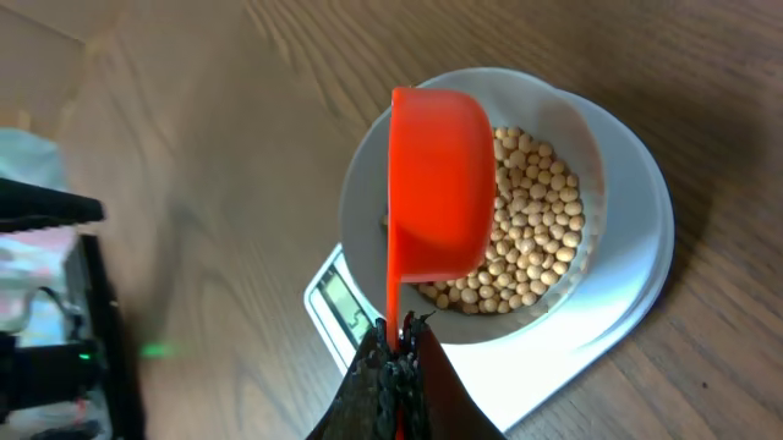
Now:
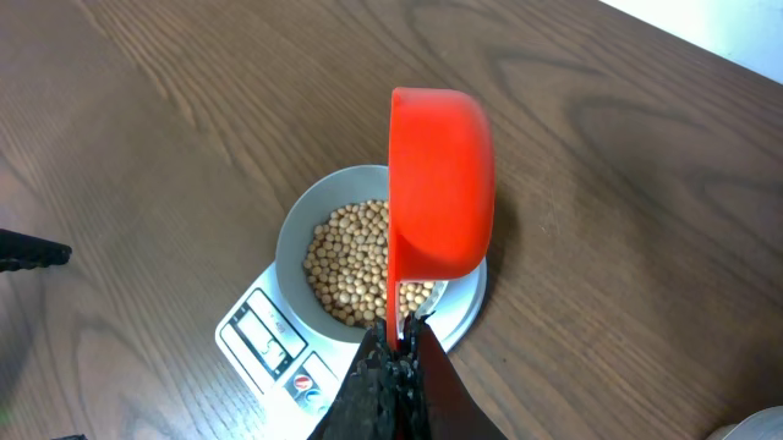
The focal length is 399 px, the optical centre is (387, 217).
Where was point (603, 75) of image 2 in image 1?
out of view
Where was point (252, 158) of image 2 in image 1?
[346, 92]
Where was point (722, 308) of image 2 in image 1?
out of view
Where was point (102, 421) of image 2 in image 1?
[220, 370]
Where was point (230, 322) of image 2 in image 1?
[318, 285]
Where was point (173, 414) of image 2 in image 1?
[272, 376]
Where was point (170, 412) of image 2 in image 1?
[270, 373]
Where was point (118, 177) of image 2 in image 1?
[228, 130]
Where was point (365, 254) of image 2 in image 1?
hidden
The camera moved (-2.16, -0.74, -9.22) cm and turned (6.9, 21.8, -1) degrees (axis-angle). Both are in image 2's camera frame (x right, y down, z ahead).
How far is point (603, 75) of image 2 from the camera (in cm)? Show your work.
Match in image 1: out of view, so can't triangulate
Depth by eye ≈ 34.6 cm
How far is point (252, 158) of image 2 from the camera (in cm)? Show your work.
Match in image 1: (346, 92)
Lens distortion: small
Without the rotation = (346, 92) rotated by (-6.9, -21.8, 1) degrees = (184, 130)
Parallax in x = 184 - 252 = -68 px
Pixels from centre = 184 - 387 = -203 px
Depth = (focal length × move right - pixels from centre × move ahead) / parallax = (399 × (-2.16) - (-203) × (-9.22)) / (-68) = (-861.84 - 1871.66) / (-68) = -2733.5 / (-68) = 40.2 cm
